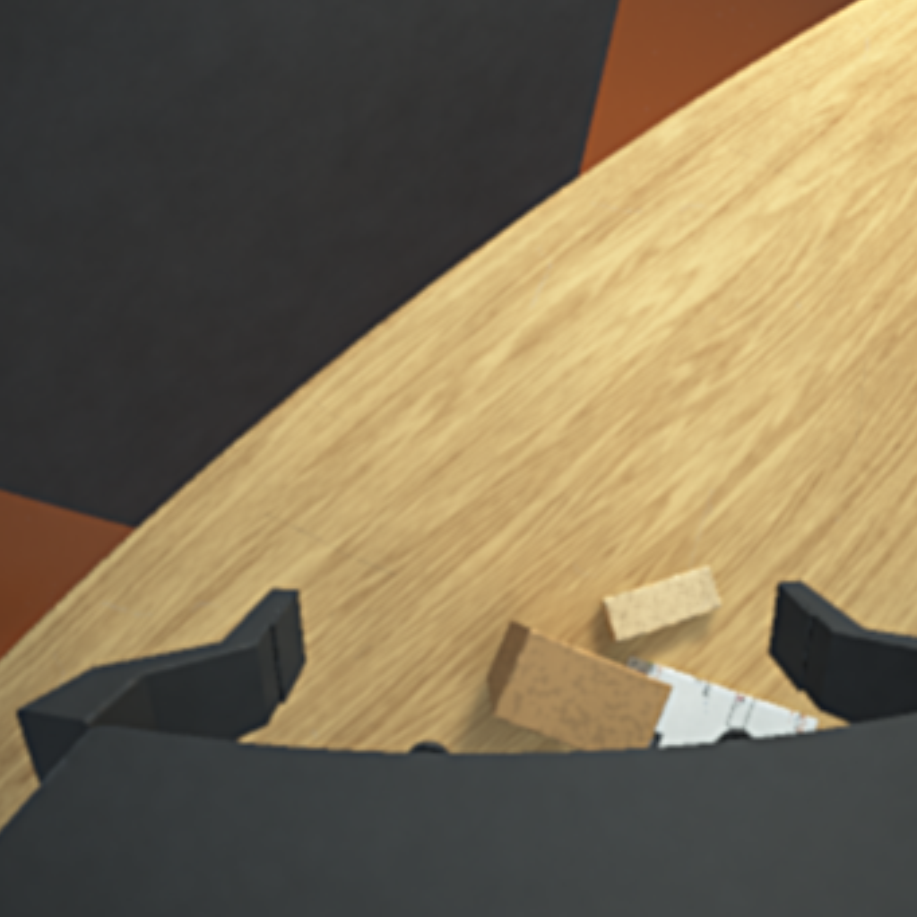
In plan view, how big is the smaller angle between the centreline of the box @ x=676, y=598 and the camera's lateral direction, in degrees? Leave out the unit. 15
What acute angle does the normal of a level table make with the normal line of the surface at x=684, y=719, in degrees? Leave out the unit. 0
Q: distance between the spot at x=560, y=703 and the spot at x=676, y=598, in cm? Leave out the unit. 13
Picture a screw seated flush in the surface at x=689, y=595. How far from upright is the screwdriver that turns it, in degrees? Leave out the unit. 0
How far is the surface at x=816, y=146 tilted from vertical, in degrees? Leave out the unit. 90
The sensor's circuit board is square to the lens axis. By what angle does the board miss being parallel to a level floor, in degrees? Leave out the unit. 12
